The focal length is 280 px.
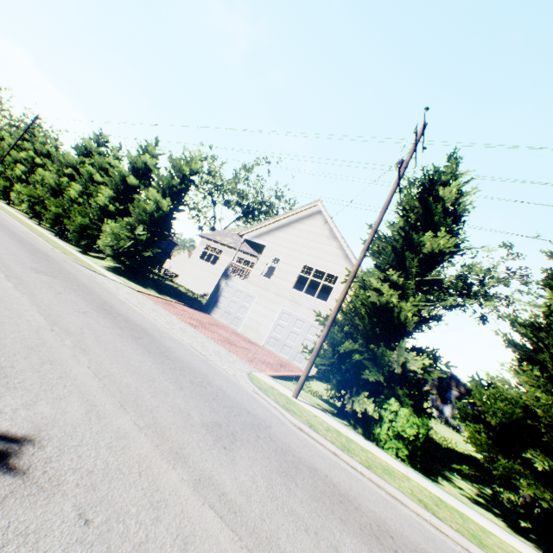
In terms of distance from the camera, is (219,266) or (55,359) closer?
(55,359)

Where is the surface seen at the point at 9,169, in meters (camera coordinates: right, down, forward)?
(-36.48, -14.56, 37.72)

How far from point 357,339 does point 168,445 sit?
9.75m

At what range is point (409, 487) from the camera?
616 centimetres

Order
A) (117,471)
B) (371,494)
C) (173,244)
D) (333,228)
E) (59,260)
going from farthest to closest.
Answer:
(173,244) > (333,228) > (59,260) > (371,494) > (117,471)

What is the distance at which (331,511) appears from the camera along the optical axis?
368 centimetres

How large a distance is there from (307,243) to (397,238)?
9.26m

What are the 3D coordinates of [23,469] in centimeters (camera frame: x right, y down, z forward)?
(-186, 142, 203)

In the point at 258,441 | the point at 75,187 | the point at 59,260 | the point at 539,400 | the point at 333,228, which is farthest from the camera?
the point at 75,187

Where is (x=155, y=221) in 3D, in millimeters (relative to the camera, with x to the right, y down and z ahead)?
(-8814, -4012, 20219)

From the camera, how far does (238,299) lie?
20641mm

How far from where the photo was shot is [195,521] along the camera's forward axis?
2377mm

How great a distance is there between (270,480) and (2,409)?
3.05 metres

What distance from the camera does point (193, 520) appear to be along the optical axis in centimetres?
238

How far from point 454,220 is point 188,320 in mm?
13510

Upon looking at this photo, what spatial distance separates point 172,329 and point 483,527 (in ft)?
33.1

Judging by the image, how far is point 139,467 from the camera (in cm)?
266

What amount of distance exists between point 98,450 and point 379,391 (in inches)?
371

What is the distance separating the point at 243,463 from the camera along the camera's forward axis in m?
3.71

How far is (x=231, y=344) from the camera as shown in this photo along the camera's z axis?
14.2 metres

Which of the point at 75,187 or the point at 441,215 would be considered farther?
the point at 75,187

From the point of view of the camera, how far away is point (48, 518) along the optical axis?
180 centimetres

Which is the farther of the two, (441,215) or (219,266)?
(219,266)
